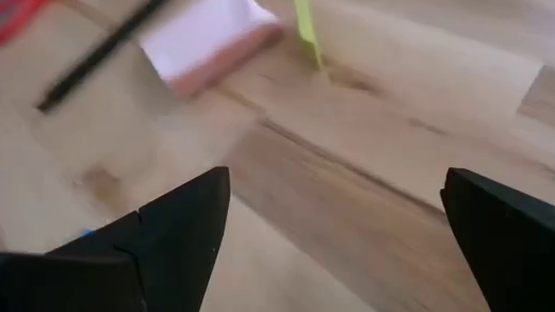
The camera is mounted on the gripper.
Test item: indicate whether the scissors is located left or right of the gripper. Left.
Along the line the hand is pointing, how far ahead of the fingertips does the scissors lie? 22 centimeters.
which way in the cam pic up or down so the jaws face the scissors Up.
